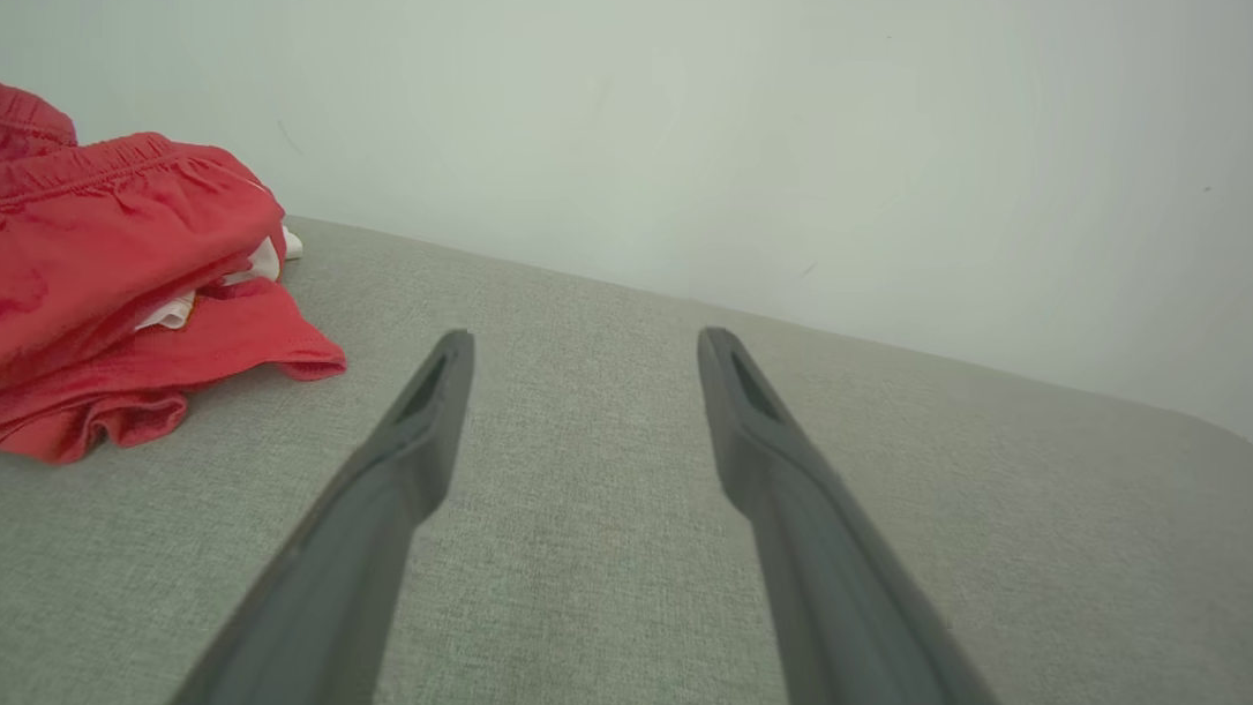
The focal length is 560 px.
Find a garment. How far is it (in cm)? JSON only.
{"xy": [113, 399], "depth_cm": 23.1}
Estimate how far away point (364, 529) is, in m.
0.07
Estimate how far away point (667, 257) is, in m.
0.65
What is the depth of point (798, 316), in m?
0.67
